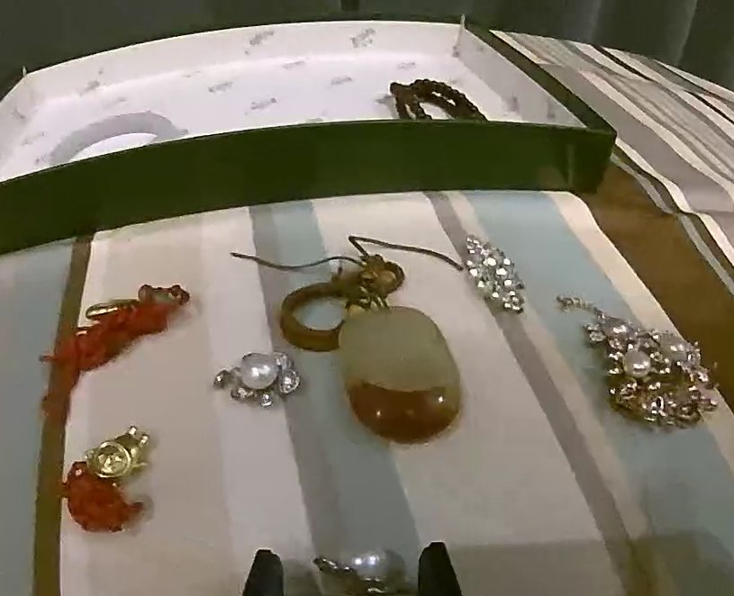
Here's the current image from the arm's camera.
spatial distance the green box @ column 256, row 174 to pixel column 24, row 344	11.0 cm
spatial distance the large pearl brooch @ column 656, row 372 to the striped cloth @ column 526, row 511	6.6 cm
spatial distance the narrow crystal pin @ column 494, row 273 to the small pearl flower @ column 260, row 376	9.7 cm
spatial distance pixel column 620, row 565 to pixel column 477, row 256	12.5 cm
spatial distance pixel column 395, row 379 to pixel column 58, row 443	10.1 cm
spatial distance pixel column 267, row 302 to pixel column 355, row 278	3.1 cm
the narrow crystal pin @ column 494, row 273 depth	20.3 cm
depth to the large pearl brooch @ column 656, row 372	15.9 cm
